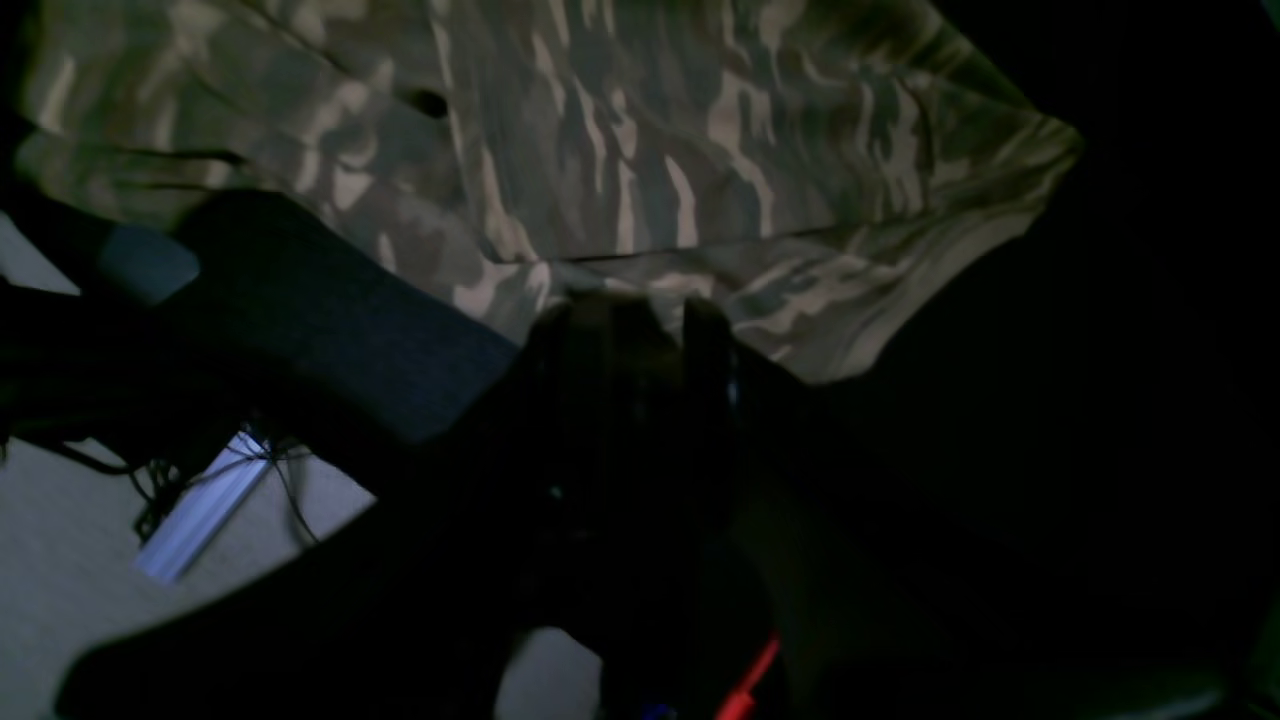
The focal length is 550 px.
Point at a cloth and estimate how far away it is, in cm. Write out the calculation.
Location: (771, 156)
Opposite edges: (43, 191), (1053, 191)
Apparent size = 1053 − 43 = 1010 px
True size ≈ 49.6 cm
Depth = focal length × true size ÷ apparent size = 550 × 49.6 ÷ 1010 = 27.0 cm
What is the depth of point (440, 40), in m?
0.235
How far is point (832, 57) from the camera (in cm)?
29.0
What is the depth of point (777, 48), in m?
0.281
